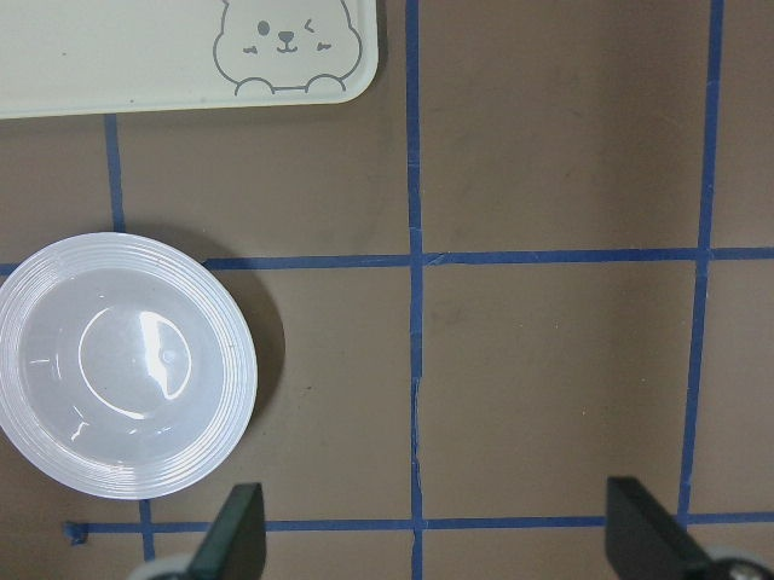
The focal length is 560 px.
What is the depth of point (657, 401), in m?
0.488
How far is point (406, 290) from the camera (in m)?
0.474
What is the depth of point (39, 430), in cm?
46.8
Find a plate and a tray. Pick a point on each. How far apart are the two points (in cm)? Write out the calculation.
Plate: pixel (122, 381), depth ≈ 48.3 cm
Tray: pixel (122, 62), depth ≈ 44.5 cm
Offset in the image plane ≈ 26.0 cm
Depth offset = 48.3 - 44.5 = 3.8 cm
Distance = sqrt(offset in the image plane^2 + depth offset^2) = sqrt(26.0^2 + 3.8^2) = 26.3 cm
